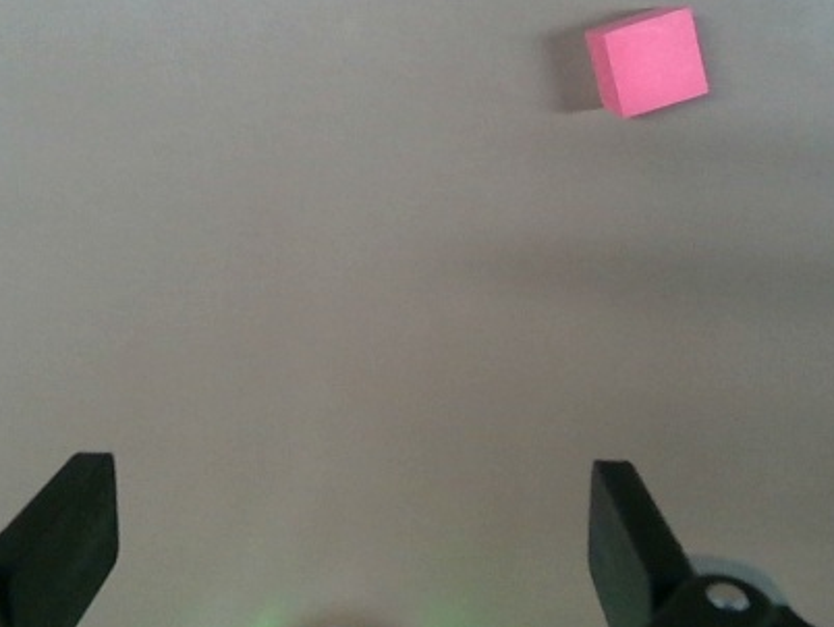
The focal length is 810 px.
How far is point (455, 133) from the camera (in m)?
0.608
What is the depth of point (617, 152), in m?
0.609
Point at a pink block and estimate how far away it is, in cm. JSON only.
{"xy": [644, 52], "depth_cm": 53.3}
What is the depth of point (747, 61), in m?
0.592
